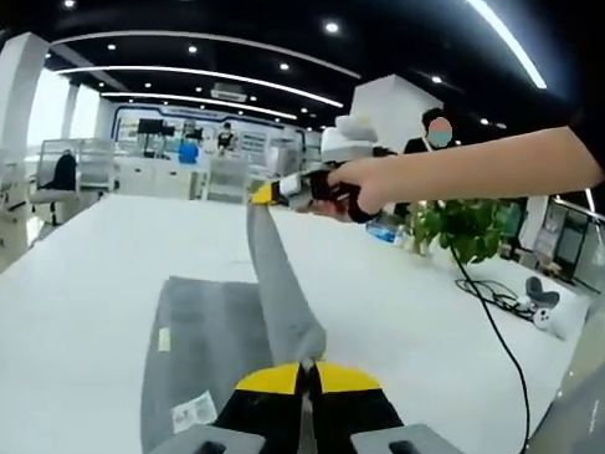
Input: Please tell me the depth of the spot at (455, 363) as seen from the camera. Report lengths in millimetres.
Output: 325 mm
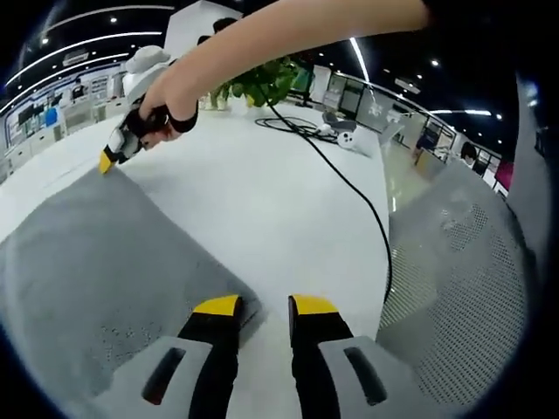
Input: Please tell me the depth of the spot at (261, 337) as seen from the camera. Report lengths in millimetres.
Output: 113 mm
